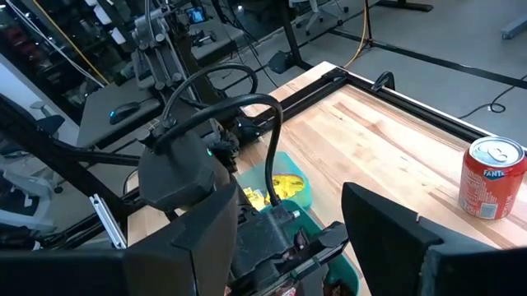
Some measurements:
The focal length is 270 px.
### How far away from the fingertips is the red can? Answer in centimetres.
Approximately 35.8 cm.

